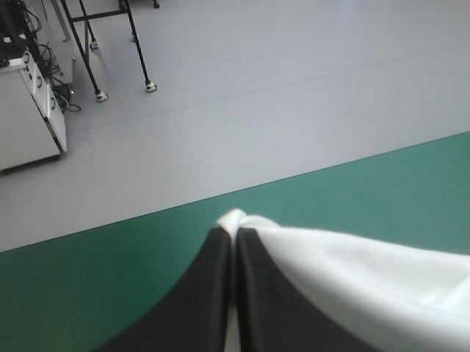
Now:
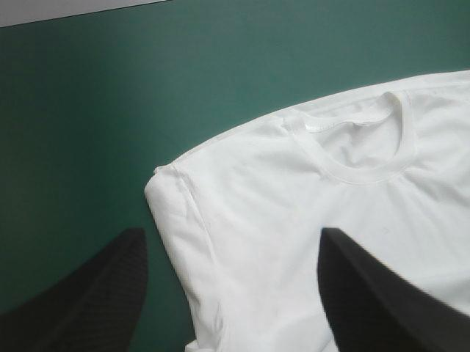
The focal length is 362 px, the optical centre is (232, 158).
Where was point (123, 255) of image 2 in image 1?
on the gripper
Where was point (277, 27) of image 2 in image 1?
[308, 211]
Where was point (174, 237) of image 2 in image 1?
out of view
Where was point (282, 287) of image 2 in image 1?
out of view
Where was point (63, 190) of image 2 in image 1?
out of view
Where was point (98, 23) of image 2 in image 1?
[166, 219]
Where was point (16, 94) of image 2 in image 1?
[102, 286]
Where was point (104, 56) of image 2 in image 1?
[170, 247]
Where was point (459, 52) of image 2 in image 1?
out of view
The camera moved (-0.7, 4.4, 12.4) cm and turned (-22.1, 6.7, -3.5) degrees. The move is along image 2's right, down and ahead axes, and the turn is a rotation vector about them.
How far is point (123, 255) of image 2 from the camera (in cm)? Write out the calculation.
In image 1: it moves with the camera, so can't triangulate
Depth by eye ≈ 9.6 cm
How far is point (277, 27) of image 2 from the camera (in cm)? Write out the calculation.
In image 1: (308, 211)
Lens distortion: small
Without the rotation = (308, 211) rotated by (22.1, -6.7, 3.5) degrees = (266, 73)
Shift in y = 73 - 27 = 46 px
Pixels from centre = 73 - 158 = -85 px
Depth = (focal length × move down - pixels from centre × move ahead) / shift = (362 × 4.4 - (-85) × 12.4) / 46 = (1592.8 - (-1054)) / 46 = 2646.8 / 46 = 57.5 cm
